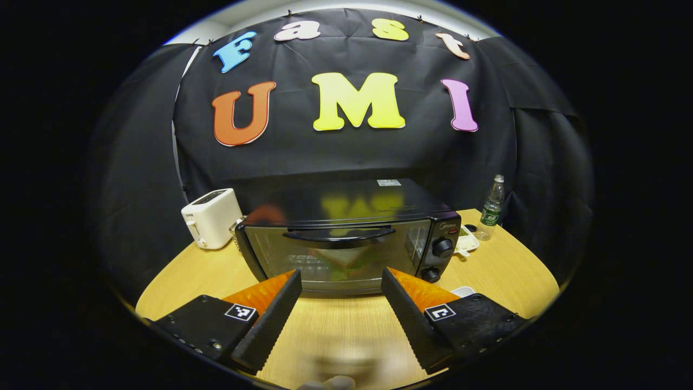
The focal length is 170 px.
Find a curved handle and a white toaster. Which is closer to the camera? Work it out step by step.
Curved handle: at (323, 239), depth ≈ 18.9 cm
White toaster: at (213, 213), depth ≈ 37.4 cm
Compare the depths: 18.9 < 37.4
Answer: curved handle
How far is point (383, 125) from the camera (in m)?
0.544
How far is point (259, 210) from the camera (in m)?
0.255
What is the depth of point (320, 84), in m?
0.484
